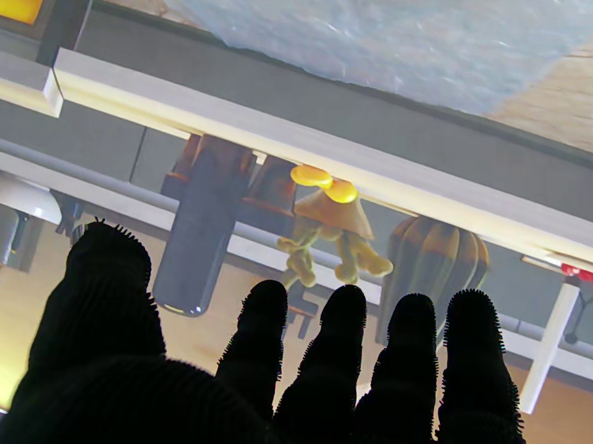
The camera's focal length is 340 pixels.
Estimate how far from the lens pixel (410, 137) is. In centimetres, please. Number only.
46.1
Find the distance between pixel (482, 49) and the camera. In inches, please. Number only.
11.0
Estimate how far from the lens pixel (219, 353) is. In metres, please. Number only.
0.480
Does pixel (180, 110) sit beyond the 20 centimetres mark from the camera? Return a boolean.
True
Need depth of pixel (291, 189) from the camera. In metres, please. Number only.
0.471
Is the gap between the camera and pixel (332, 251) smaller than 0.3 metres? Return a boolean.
False
